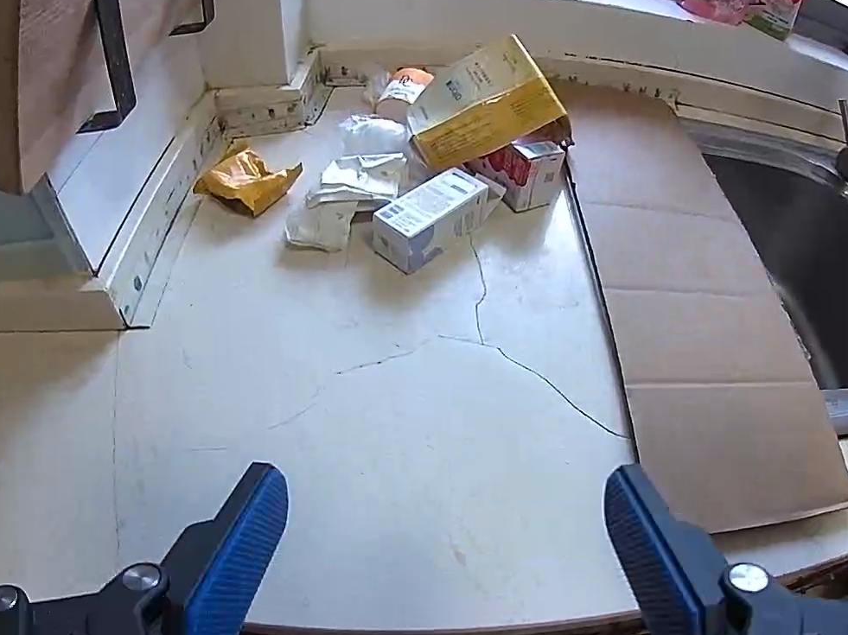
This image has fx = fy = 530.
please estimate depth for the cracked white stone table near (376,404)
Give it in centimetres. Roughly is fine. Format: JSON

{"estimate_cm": 31}

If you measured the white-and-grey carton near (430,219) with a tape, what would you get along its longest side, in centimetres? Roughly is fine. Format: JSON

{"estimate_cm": 10}

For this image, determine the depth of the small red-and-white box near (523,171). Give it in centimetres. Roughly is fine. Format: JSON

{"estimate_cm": 40}

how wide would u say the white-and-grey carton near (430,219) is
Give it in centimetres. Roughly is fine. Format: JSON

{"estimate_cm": 5}

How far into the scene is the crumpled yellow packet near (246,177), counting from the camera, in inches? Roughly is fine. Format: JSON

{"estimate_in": 16}

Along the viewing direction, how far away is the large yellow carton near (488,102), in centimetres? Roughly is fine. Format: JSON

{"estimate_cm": 40}

